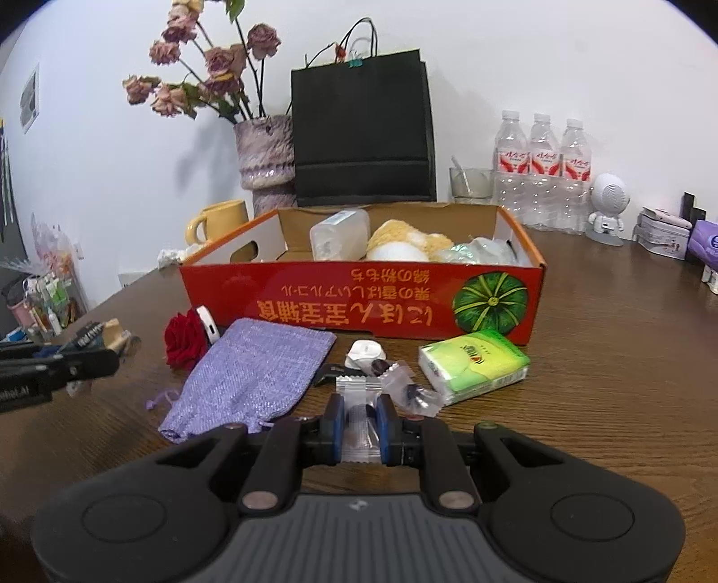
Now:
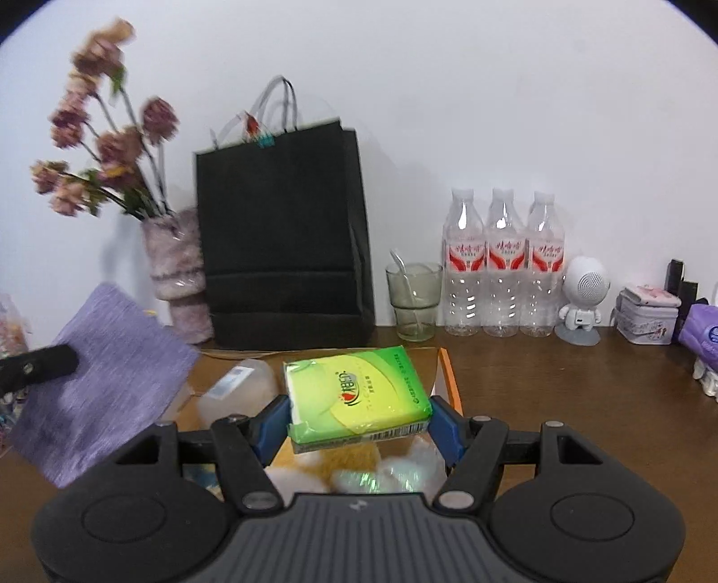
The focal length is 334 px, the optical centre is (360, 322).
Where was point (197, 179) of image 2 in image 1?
[292, 90]
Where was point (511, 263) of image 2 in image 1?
[549, 170]
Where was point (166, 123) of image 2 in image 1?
[271, 42]
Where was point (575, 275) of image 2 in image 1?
[600, 186]
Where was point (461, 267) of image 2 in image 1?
[509, 168]
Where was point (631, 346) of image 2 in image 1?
[650, 254]
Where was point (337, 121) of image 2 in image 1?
[417, 50]
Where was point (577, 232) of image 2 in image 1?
[603, 155]
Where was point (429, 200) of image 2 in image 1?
[483, 119]
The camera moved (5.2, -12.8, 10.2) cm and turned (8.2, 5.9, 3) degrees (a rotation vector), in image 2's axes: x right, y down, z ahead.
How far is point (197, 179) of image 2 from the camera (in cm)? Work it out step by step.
Same point in image 1: (292, 90)
Lens distortion: too large to triangulate
Depth by eye ≈ 43.2 cm
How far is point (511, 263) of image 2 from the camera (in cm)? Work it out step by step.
Same point in image 1: (549, 170)
Lens distortion: too large to triangulate
Depth by eye ≈ 43.9 cm
